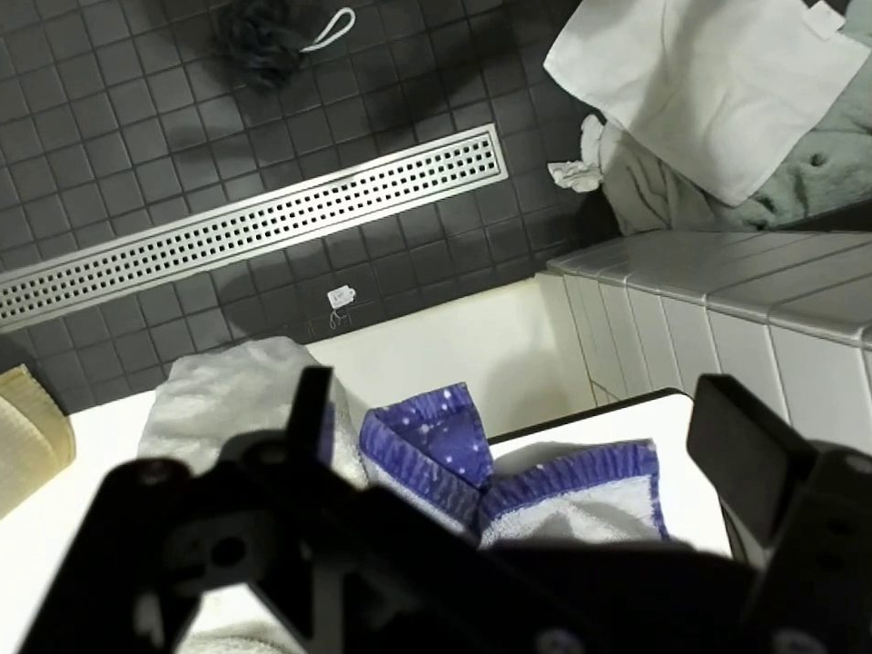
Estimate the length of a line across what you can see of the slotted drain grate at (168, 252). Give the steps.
Physical span ≈ 7.5 cm
Opposite edges: (160, 226), (177, 280)
Span in pixels = √((177 − 160)² + (280 − 226)²) = 57 px
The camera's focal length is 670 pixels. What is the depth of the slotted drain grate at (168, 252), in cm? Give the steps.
Distance from the camera = focal length × physical span ÷ span in pixels = 670 × 7.5 ÷ 57 = 88.2 cm
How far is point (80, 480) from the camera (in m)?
0.927
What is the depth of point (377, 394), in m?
0.944
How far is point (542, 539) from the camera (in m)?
0.365
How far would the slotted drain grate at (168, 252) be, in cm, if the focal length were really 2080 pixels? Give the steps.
Distance from the camera = focal length × physical span ÷ span in pixels = 2080 × 7.5 ÷ 57 = 273.7 cm
